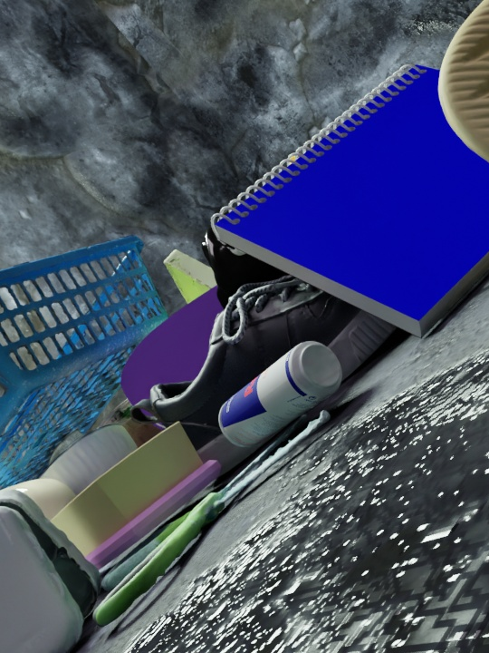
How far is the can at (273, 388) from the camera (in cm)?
47.5
